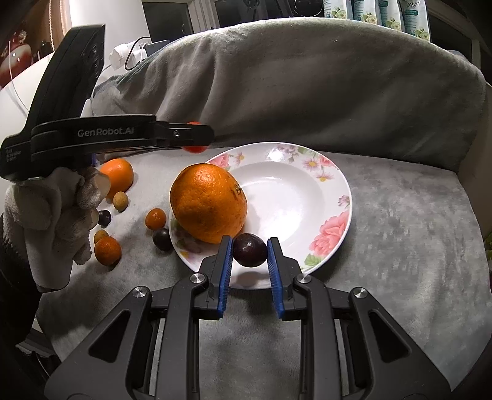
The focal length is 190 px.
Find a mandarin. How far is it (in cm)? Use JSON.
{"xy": [209, 204], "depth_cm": 13.8}
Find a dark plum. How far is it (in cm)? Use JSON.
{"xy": [248, 247], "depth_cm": 11.1}
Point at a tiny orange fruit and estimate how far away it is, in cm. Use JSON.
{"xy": [106, 249], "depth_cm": 16.6}
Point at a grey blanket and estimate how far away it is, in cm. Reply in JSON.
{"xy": [347, 86], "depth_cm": 18.5}
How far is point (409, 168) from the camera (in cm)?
19.8
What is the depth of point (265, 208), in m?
0.197
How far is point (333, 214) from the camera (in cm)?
15.3
